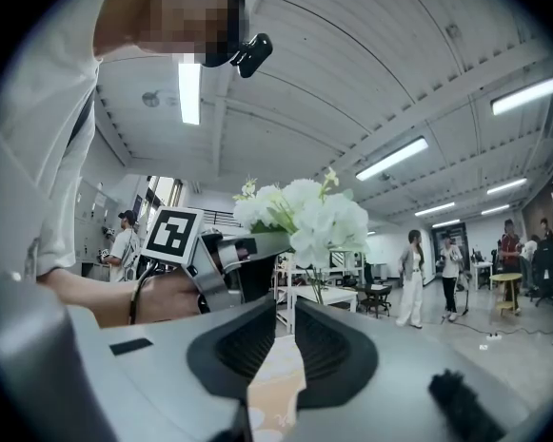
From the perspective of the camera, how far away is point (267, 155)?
2443 millimetres

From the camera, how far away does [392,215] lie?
14.965ft

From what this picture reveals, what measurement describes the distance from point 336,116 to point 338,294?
2330 millimetres

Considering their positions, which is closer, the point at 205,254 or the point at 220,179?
the point at 205,254

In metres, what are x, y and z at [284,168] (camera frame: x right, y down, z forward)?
(0.144, -1.055, 2.809)

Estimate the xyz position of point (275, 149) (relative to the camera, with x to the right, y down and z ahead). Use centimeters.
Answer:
(-2.7, -120.1, 229.6)

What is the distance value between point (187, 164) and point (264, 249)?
318.2 cm

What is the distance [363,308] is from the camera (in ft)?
8.919

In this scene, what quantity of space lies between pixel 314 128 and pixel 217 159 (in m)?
1.593

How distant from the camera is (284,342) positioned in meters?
0.532

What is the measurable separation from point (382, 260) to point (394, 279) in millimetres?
970

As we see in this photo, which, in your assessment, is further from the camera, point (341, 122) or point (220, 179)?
point (220, 179)

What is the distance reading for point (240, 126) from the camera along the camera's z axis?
185.9 centimetres

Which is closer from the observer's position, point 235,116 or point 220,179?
point 235,116

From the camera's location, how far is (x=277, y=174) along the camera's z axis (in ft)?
9.878

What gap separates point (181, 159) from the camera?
2493 millimetres

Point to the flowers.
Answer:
[304, 218]

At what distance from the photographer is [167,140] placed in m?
1.974
